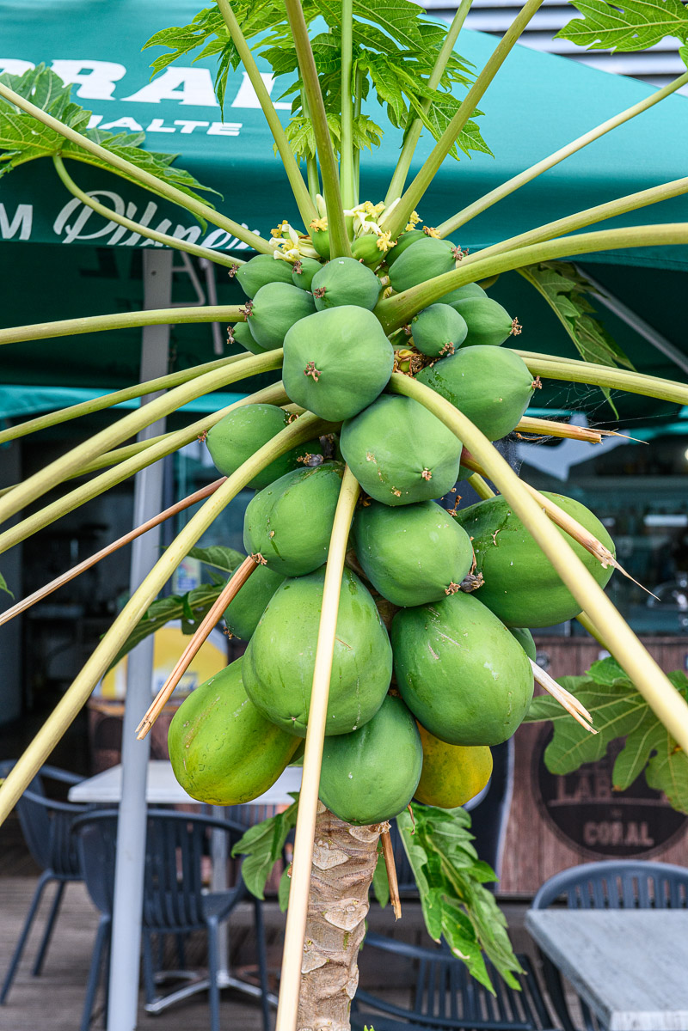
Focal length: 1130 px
The papaya leaf stalk seen at (138, 225) closer than 270 cm to the lens? Yes.
The cluster of green papaya fruit seen at (400, 546) closer than 210 cm to the lens? Yes.
The tabletop seen at (170, 788) closer than 800 cm to the lens? Yes.
The spot at (452, 768) closer than 80 cm to the lens? No.
The white table seen at (177, 796) closer than 140 cm to the lens? No.
The spot at (279, 409) closer than 60 cm to the lens? No.
